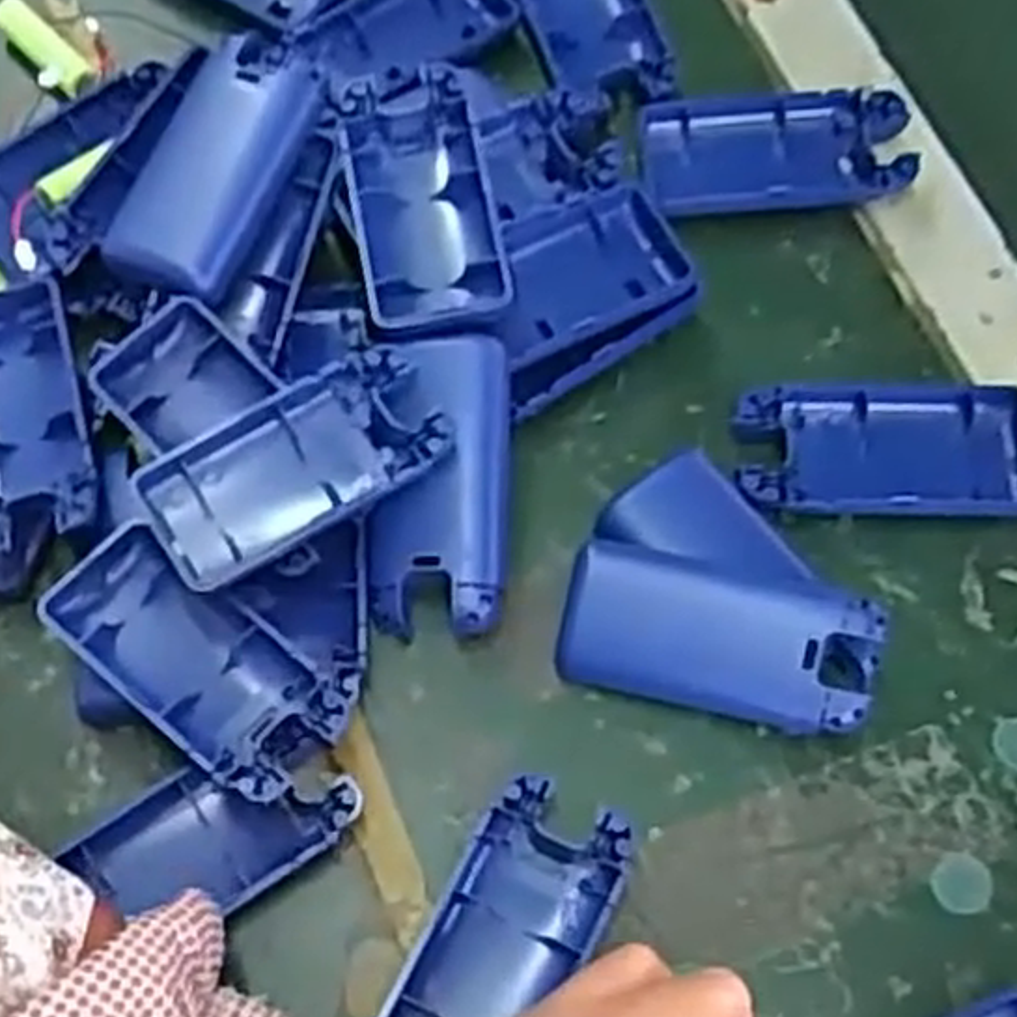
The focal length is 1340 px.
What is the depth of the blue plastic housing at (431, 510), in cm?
41.1
